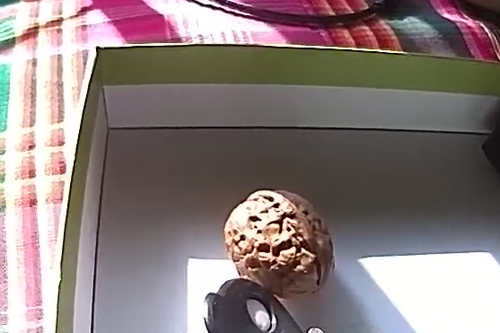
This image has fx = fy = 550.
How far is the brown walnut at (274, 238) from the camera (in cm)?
14.0
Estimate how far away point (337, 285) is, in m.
0.155
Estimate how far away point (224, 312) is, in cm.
11.1
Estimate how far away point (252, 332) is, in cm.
11.3
